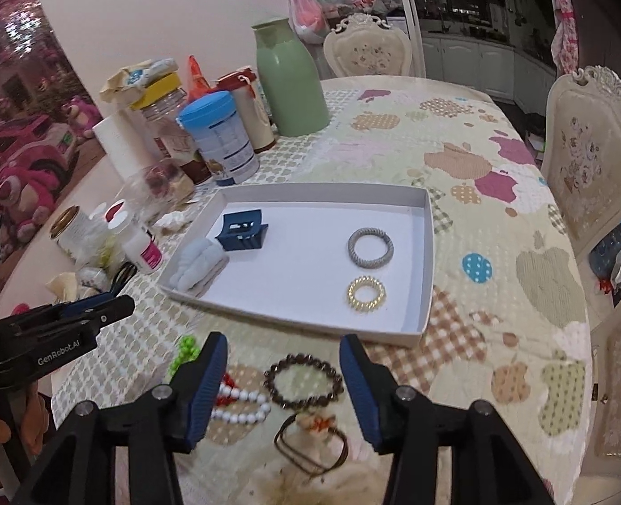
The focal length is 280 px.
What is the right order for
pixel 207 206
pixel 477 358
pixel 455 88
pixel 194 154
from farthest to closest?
pixel 455 88
pixel 194 154
pixel 207 206
pixel 477 358

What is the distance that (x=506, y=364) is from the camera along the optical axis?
0.20m

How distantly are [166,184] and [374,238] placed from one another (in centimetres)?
40.7

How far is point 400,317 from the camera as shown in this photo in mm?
268

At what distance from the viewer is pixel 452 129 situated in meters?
0.49

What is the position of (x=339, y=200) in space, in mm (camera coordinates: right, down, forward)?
(44, -76, 399)

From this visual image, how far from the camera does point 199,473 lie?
0.631 feet

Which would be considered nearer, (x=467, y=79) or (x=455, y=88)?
(x=455, y=88)

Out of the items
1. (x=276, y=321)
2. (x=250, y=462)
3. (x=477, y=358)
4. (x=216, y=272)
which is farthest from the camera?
(x=216, y=272)

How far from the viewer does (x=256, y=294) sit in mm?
325

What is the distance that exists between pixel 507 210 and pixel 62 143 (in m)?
0.80

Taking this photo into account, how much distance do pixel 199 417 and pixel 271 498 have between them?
0.16 meters

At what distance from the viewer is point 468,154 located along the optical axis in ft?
1.40

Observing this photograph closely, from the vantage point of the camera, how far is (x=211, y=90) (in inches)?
22.96

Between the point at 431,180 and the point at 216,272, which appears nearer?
the point at 216,272

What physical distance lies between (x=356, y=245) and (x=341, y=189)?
94mm

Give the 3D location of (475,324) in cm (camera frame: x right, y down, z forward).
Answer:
(17.5, 7.1, 24.2)

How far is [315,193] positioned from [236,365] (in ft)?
0.87

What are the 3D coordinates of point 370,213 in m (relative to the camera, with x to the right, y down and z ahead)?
(0.084, -0.054, 0.372)

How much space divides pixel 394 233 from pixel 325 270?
4.02 inches

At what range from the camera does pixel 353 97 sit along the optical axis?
2.304ft

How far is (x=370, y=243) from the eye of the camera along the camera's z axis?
338 mm

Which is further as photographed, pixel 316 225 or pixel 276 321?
pixel 316 225
